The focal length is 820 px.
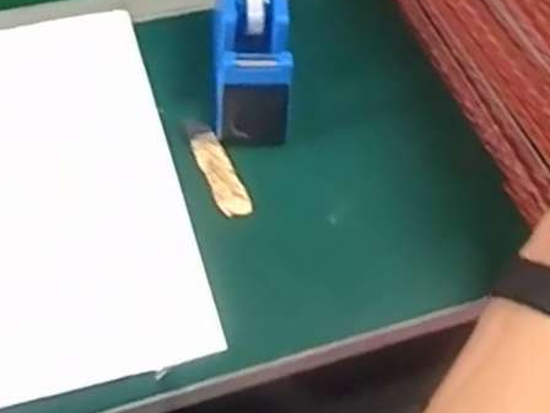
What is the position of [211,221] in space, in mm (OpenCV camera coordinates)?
(-40, 10, 517)

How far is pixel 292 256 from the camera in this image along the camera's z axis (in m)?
0.506

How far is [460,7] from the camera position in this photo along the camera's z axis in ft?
1.867

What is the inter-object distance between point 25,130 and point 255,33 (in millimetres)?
215

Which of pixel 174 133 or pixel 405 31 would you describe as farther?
pixel 405 31

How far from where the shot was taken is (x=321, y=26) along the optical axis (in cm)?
62.7

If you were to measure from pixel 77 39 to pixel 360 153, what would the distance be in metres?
0.241

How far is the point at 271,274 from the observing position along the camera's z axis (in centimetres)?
49.7

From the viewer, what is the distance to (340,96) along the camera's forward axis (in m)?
0.588

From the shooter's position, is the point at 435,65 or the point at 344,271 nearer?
the point at 344,271

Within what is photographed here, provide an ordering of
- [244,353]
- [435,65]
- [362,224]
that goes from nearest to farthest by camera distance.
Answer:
[244,353] → [362,224] → [435,65]

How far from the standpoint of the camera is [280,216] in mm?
523

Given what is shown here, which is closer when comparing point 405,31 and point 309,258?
point 309,258

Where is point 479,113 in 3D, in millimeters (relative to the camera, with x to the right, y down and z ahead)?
(141, -64, 561)

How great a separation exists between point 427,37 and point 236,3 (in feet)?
0.522

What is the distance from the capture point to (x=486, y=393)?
40.1 cm

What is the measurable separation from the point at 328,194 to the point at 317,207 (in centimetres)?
1.3

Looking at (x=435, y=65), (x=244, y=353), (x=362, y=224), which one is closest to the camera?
(x=244, y=353)

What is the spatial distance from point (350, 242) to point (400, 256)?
1.27 inches

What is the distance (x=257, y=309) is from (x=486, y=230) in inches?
6.30

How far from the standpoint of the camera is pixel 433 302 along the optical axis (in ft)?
1.607

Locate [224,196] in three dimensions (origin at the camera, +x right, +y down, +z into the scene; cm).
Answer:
(-3.3, -0.7, 52.6)

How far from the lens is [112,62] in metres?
0.639
